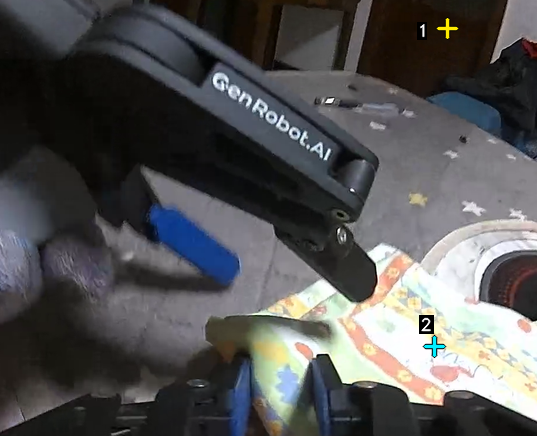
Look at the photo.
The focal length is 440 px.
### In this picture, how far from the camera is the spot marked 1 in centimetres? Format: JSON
{"value_cm": 219.3}

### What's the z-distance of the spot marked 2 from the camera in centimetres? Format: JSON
{"value_cm": 19.4}

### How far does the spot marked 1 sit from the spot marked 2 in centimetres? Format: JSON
{"value_cm": 249.8}

